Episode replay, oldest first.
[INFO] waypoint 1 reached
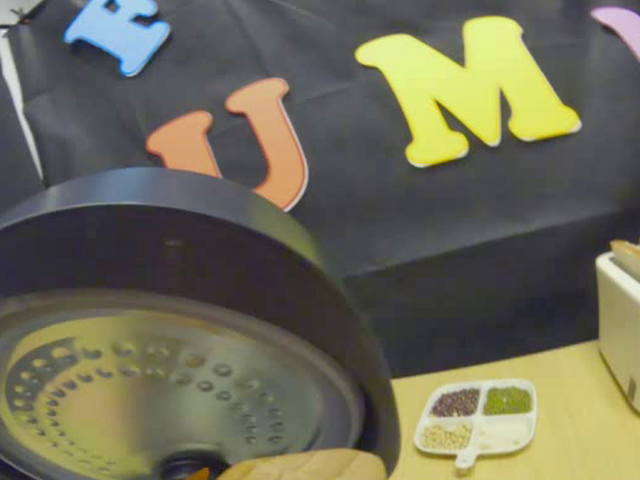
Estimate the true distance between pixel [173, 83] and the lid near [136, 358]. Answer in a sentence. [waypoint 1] I'd say 83.1 cm.
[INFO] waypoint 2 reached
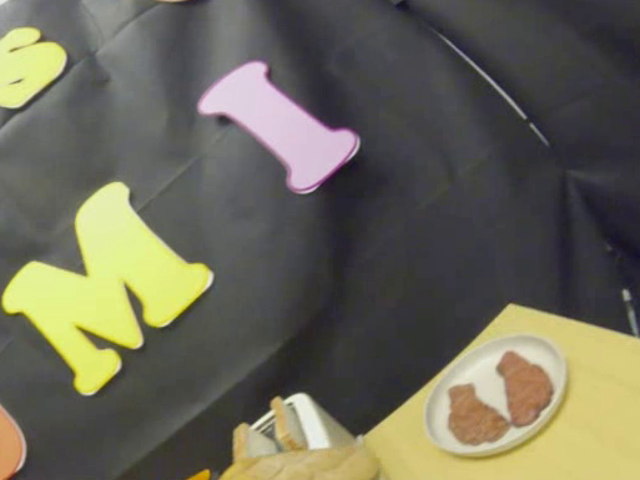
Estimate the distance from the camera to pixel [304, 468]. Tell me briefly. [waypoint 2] Maybe 6.6 cm.
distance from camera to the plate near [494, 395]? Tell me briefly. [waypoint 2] Somewhere near 47.1 cm.
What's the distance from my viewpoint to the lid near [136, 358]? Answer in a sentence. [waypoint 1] The depth is 10.6 cm.
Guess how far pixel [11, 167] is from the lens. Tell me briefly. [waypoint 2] Estimated at 65.0 cm.
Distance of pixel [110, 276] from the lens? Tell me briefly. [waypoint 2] 66.3 cm from the camera.
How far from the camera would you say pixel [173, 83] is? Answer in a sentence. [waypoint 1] I'd estimate 77.2 cm.
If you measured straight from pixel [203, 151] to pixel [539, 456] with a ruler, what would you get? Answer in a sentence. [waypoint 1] I get 79.5 cm.
